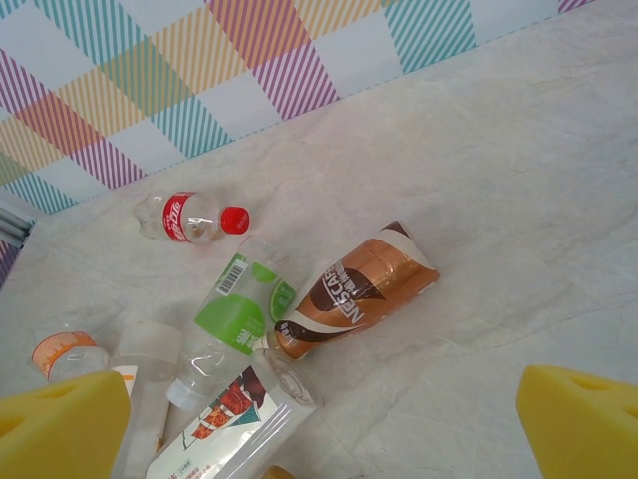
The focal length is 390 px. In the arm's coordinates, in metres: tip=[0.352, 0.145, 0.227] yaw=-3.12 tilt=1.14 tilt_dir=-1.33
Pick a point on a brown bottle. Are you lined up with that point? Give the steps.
Brown bottle: pixel (355, 289)
Where the gripper would land if it went straight down: (459, 473)
Error right in the image ≈ -0.042 m
Error up in the image ≈ 0.115 m
Image right, in the arm's axes = (cos(yaw), sin(yaw)) = (cos(-3.12), sin(-3.12)) = (-1.000, -0.022)
Image up, in the arm's axes = (-sin(yaw), cos(yaw)) = (0.022, -1.000)
Move = error right × image right + error up × image up = -0.042 × (-1.000, -0.022) + 0.115 × (0.022, -1.000) = (0.045, -0.114) m
New position = tip + move = (0.352, 0.145) + (0.045, -0.114) = (0.397, 0.031) m
Length of the move = √(0.045² + (-0.114)²) = 0.123 m
Lined up (within 0.02 m)? 0.123 ≥ 0.02, so no
